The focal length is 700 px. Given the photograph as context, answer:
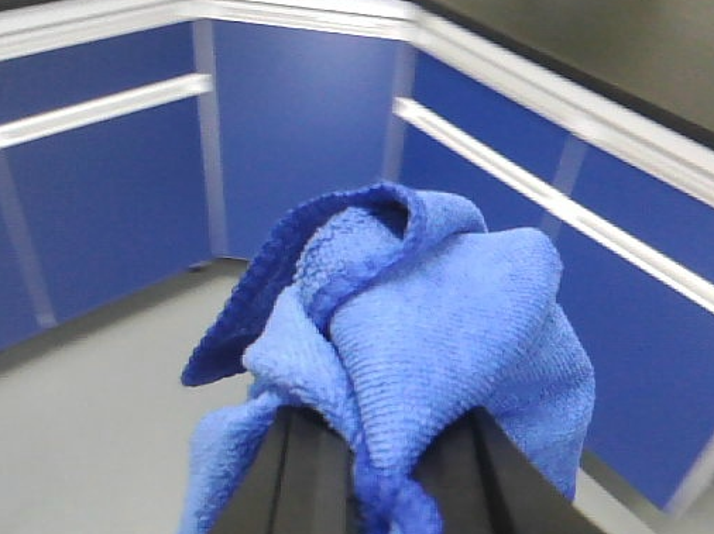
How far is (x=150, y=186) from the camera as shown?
4.532 ft

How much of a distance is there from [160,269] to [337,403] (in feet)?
4.86

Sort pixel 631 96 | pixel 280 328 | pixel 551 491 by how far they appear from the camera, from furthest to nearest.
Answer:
pixel 631 96, pixel 280 328, pixel 551 491

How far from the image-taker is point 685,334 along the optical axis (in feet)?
3.38

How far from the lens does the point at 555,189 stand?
1123mm

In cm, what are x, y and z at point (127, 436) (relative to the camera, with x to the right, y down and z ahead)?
(-43.3, 32.1, 134.2)

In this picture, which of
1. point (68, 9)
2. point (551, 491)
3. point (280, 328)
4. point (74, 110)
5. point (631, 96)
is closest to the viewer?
point (551, 491)

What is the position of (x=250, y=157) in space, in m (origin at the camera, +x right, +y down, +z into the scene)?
(-0.216, -0.224, 1.432)

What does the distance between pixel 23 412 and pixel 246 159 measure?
65.3 cm

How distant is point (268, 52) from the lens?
1.28 metres

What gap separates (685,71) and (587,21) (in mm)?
192

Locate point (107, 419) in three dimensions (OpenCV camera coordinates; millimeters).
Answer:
(-479, 295, 1371)

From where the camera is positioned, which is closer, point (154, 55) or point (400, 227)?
point (400, 227)

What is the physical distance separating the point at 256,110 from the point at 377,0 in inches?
12.59

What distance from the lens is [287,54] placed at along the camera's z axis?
1279mm

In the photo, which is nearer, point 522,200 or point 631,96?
point 631,96

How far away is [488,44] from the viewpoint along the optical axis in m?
1.11

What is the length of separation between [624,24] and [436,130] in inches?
14.04

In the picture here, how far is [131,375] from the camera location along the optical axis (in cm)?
145.4

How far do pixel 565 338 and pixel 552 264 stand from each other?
16 mm

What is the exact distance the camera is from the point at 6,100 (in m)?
1.12

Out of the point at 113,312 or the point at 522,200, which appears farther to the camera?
the point at 113,312

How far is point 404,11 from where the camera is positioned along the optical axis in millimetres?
1208
